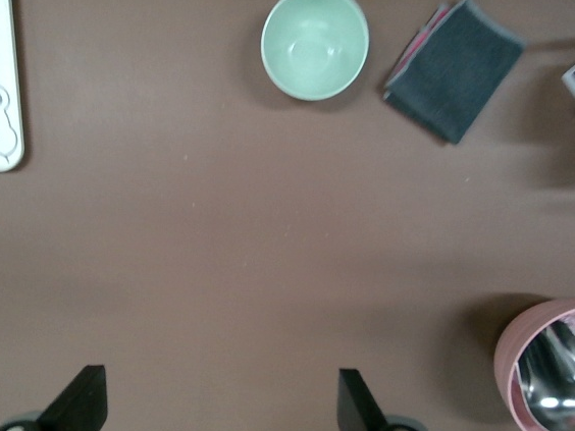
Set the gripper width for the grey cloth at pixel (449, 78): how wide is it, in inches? Somewhere near 5.8 inches.
